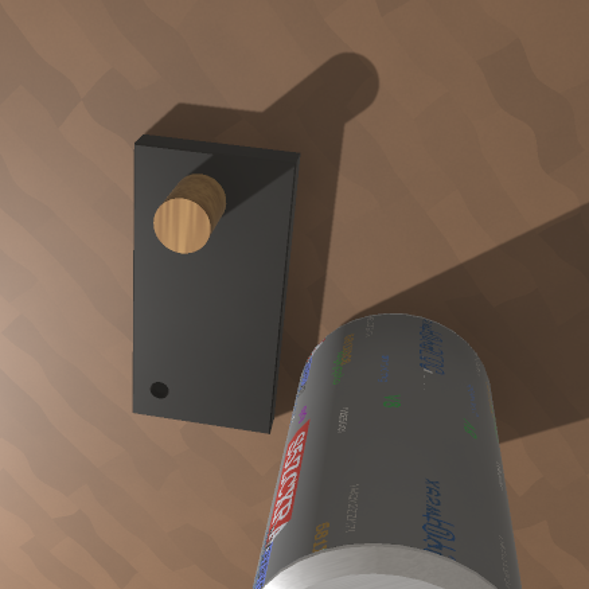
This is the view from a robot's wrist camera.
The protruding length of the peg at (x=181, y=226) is 24 millimeters.
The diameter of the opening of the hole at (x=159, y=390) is 7 millimeters.
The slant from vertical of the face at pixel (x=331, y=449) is 0°.
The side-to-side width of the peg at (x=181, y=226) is 17 millimeters.
